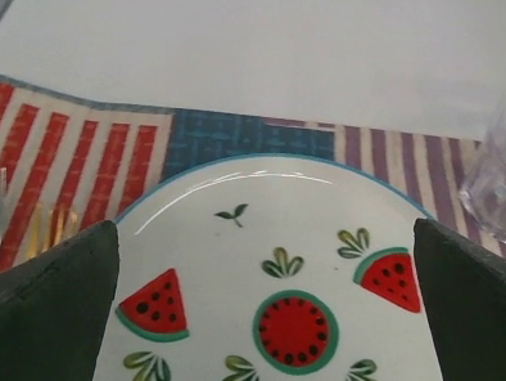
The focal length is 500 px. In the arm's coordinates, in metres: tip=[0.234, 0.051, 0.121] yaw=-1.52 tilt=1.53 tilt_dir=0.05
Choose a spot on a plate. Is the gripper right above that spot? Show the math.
Plate: at (266, 350)
Spot straight below the gripper: (244, 350)
Error right in the image ≈ 0.010 m
Error up in the image ≈ 0.000 m
Image right, in the arm's axes = (cos(yaw), sin(yaw)) = (cos(-1.52), sin(-1.52)) = (0.051, -0.999)
Image up, in the arm's axes = (-sin(yaw), cos(yaw)) = (0.999, 0.051)
Move = error right × image right + error up × image up = 0.010 × (0.051, -0.999) + 0.000 × (0.999, 0.051) = (0.001, -0.010) m
New position = tip + move = (0.234, 0.051) + (0.001, -0.010) = (0.235, 0.041) m
Length of the move = √(0.001² + (-0.010)²) = 0.010 m
Lined up (within 0.02 m)? 0.010 < 0.02, so yes
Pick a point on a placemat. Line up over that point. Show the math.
Placemat: at (84, 156)
Spot straight below the gripper: (244, 350)
Error right in the image ≈ -0.099 m
Error up in the image ≈ 0.114 m
Image right, in the arm's axes = (cos(yaw), sin(yaw)) = (cos(-1.52), sin(-1.52)) = (0.051, -0.999)
Image up, in the arm's axes = (-sin(yaw), cos(yaw)) = (0.999, 0.051)
Move = error right × image right + error up × image up = -0.099 × (0.051, -0.999) + 0.114 × (0.999, 0.051) = (0.109, 0.105) m
New position = tip + move = (0.234, 0.051) + (0.109, 0.105) = (0.343, 0.156) m
Length of the move = √(0.109² + 0.105²) = 0.151 m
Already lined up (within 0.02 m)? 0.151 ≥ 0.02, so no
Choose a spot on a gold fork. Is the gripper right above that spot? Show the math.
Gold fork: at (53, 231)
Spot straight below the gripper: (244, 350)
Error right in the image ≈ -0.105 m
Error up in the image ≈ 0.062 m
Image right, in the arm's axes = (cos(yaw), sin(yaw)) = (cos(-1.52), sin(-1.52)) = (0.051, -0.999)
Image up, in the arm's axes = (-sin(yaw), cos(yaw)) = (0.999, 0.051)
Move = error right × image right + error up × image up = -0.105 × (0.051, -0.999) + 0.062 × (0.999, 0.051) = (0.057, 0.108) m
New position = tip + move = (0.234, 0.051) + (0.057, 0.108) = (0.291, 0.159) m
Length of the move = √(0.057² + 0.108²) = 0.122 m
Lined up (within 0.02 m)? 0.122 ≥ 0.02, so no
